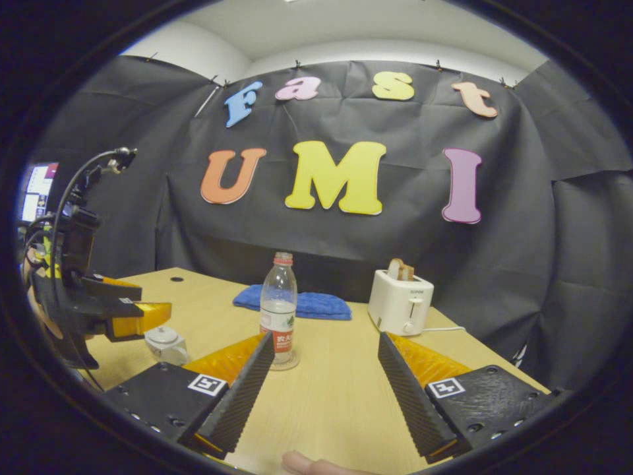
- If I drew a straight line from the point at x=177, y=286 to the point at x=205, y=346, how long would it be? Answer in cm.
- 43.9cm
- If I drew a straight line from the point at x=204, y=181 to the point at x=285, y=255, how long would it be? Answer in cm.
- 88.9cm
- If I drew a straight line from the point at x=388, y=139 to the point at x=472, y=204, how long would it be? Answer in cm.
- 41.4cm
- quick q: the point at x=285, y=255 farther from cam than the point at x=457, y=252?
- no
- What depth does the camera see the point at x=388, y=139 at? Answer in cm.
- 70.2cm
